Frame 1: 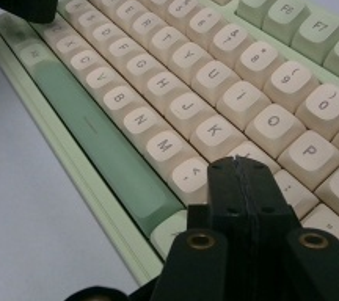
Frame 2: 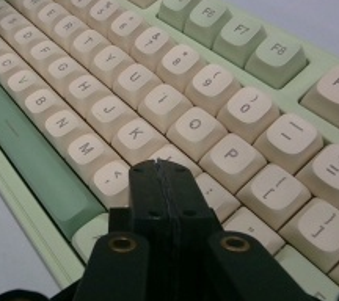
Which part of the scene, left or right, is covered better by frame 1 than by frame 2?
left
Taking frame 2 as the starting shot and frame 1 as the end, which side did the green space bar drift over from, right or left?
left
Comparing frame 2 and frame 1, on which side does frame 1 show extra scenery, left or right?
left
